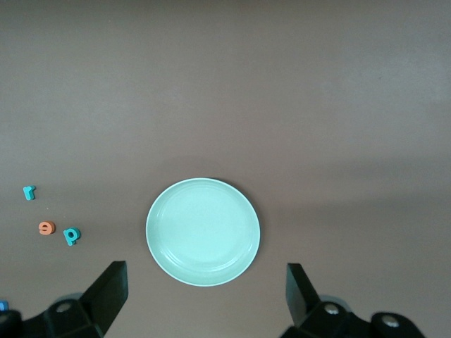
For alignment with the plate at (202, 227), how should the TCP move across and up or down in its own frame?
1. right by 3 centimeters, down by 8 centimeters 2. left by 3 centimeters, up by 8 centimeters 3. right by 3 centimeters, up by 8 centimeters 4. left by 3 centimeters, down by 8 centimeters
4.
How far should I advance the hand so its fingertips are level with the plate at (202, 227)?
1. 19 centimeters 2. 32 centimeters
2.
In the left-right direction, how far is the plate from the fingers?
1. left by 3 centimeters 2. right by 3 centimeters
1.
